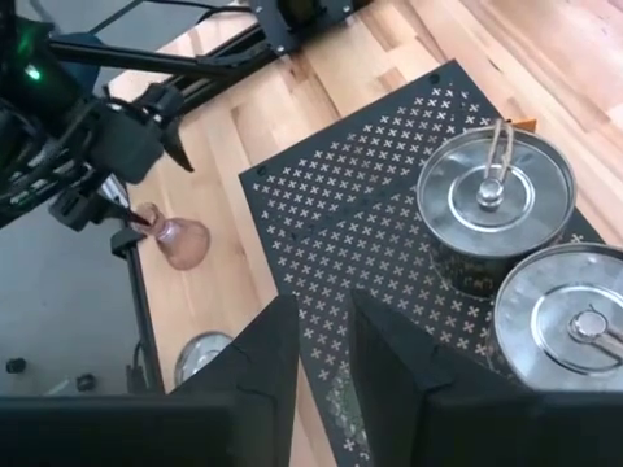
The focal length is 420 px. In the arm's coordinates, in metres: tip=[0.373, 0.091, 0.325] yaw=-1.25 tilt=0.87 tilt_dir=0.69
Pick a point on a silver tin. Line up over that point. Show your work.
Silver tin: at (486, 232)
Going straight down, the gripper lands at: (436, 398)
Error right in the image ≈ 0.052 m
Error up in the image ≈ 0.065 m
Image right, in the arm's axes = (cos(yaw), sin(yaw)) = (cos(-1.25), sin(-1.25)) = (0.315, -0.949)
Image up, in the arm's axes = (-sin(yaw), cos(yaw)) = (0.949, 0.315)
Move = error right × image right + error up × image up = 0.052 × (0.315, -0.949) + 0.065 × (0.949, 0.315) = (0.078, -0.029) m
Target = tip + move = (0.373, 0.091) + (0.078, -0.029) = (0.451, 0.062) m
Length of the move = √(0.078² + (-0.029)²) = 0.083 m
Lined up before the move (within 0.02 m)? 0.083 ≥ 0.02, so no
